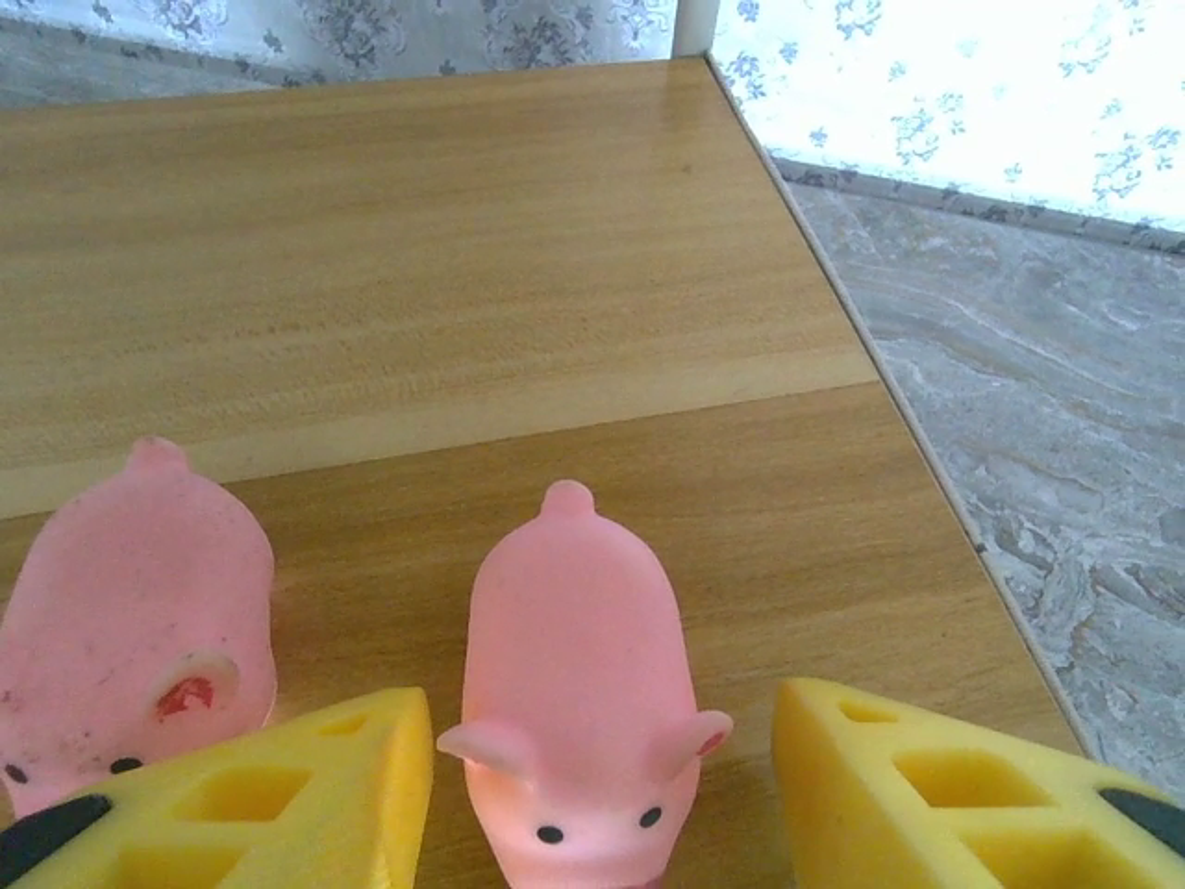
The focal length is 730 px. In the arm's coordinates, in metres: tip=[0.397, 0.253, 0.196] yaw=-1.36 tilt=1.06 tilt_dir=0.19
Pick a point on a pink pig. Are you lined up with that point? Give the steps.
Pink pig: pixel (565, 621)
Spot straight below the gripper: (603, 719)
Error right in the image ≈ -0.005 m
Error up in the image ≈ 0.008 m
Image right, in the arm's axes = (cos(yaw), sin(yaw)) = (cos(-1.36), sin(-1.36)) = (0.209, -0.978)
Image up, in the arm's axes = (-sin(yaw), cos(yaw)) = (0.978, 0.209)
Move = error right * image right + error up * image up = -0.005 * (0.209, -0.978) + 0.008 * (0.978, 0.209) = (0.007, 0.007) m
Target = tip + move = (0.397, 0.253) + (0.007, 0.007) = (0.404, 0.260) m
Distance to move = sqrt(0.007^2 + 0.007^2) = 0.010 m
Lined up (within 0.02 m)? 0.010 < 0.02, so yes
